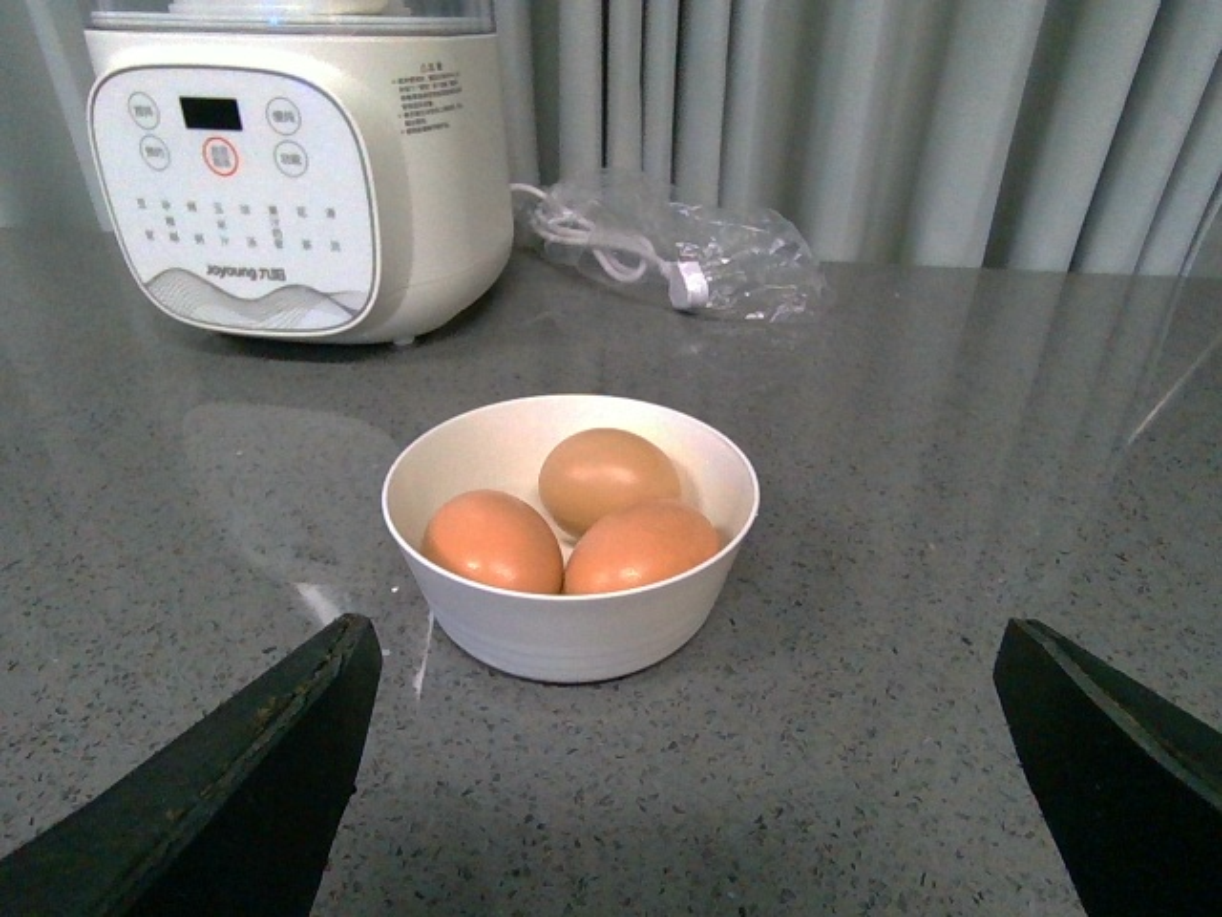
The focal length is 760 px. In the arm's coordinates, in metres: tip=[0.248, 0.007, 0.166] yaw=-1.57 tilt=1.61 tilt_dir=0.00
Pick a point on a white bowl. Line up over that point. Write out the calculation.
White bowl: pixel (569, 612)
Spot straight below the gripper: below the image
Error right in the image ≈ -0.020 m
Error up in the image ≈ 0.079 m
Image right, in the arm's axes = (cos(yaw), sin(yaw)) = (cos(-1.57), sin(-1.57)) = (0.001, -1.000)
Image up, in the arm's axes = (-sin(yaw), cos(yaw)) = (1.000, 0.001)
Move = error right · image right + error up · image up = -0.020 · (0.001, -1.000) + 0.079 · (1.000, 0.001) = (0.079, 0.020) m
Target = tip + move = (0.248, 0.007) + (0.079, 0.020) = (0.327, 0.027) m
Distance to move = √(0.079² + 0.020²) = 0.081 m
Already lined up (within 0.02 m)? 0.081 ≥ 0.02, so no
